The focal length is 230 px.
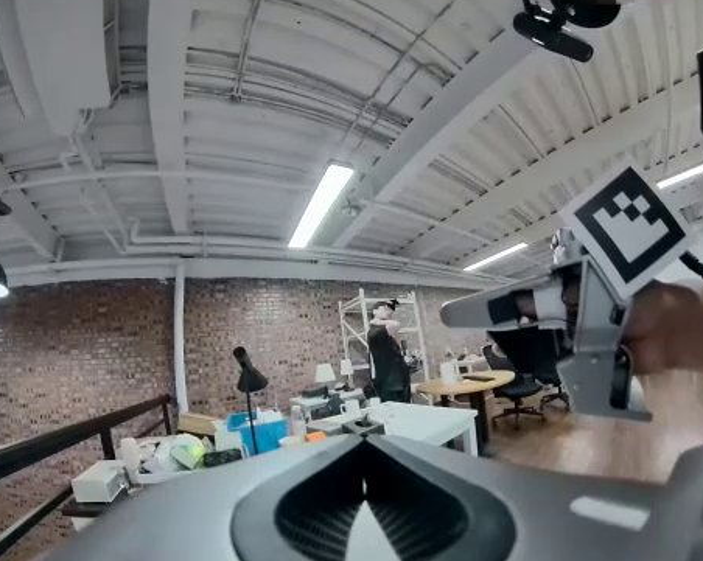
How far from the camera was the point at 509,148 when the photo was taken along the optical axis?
7.089ft

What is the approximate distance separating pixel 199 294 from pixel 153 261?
2.269 feet

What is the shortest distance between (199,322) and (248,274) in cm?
87.0

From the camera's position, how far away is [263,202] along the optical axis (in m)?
2.635

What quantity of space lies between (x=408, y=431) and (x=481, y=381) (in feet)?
4.231

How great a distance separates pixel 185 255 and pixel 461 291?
5.270 meters

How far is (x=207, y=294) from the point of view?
2691 mm

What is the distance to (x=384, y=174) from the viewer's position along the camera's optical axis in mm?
2199

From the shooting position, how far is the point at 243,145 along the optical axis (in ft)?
6.134

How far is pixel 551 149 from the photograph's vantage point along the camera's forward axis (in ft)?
6.846

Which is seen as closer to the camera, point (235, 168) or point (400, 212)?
point (235, 168)

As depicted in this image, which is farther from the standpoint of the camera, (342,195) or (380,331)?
(342,195)

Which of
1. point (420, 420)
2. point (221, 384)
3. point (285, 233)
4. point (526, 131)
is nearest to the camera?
point (420, 420)

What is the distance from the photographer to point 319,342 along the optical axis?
314.0cm

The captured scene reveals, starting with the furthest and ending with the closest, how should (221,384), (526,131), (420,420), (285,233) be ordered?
(285,233)
(221,384)
(526,131)
(420,420)

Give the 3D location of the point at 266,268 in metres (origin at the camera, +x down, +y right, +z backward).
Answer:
(-0.190, -1.158, -3.167)

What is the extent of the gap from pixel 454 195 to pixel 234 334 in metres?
3.330

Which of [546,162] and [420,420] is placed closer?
[420,420]

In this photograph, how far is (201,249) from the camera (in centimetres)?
248.4

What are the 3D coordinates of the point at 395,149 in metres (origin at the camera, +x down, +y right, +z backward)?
(-1.209, 0.393, -2.067)

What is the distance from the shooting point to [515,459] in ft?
4.693

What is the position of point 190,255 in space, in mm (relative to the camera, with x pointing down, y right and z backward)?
(-380, -2064, -2752)

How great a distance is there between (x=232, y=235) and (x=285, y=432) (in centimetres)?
284.0
